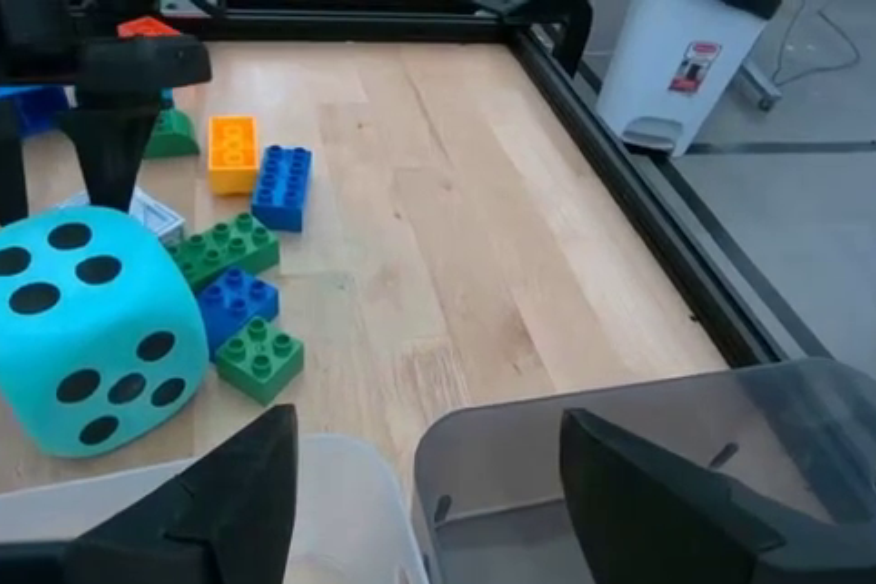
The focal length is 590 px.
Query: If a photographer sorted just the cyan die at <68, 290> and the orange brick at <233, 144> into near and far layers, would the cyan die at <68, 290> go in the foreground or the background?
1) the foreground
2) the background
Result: 1
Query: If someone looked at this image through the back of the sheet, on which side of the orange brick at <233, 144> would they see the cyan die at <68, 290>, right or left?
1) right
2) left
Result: 1
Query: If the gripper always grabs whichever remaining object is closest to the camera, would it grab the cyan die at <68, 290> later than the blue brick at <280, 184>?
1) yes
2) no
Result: 2
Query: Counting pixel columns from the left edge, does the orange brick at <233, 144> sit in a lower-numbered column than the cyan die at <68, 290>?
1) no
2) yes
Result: 1
